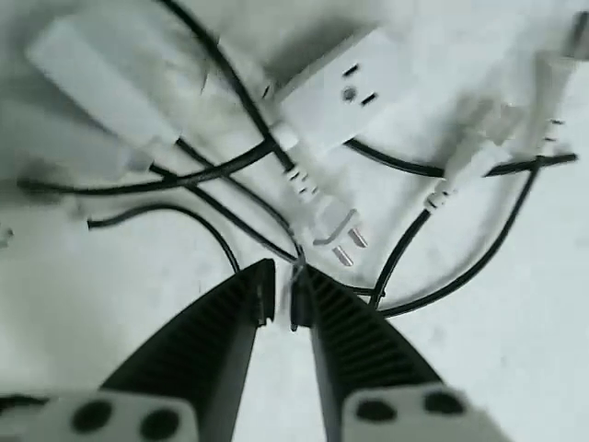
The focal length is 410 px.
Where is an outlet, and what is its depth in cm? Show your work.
Position in the image: (334, 98)
Edges: (294, 130), (401, 47)
Apparent size = sqrt((401 - 294)^2 + (130 - 47)^2) = 135 px
Real size: about 5.3 cm
Depth = focal length * real size / apparent size = 410 * 5.3 / 135 = 16.1 cm
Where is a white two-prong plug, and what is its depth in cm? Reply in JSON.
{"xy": [329, 220], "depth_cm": 20.1}
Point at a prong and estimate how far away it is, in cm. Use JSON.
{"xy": [354, 234], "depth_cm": 20.3}
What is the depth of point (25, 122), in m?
0.152
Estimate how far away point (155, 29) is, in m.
0.165
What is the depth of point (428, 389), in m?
0.080
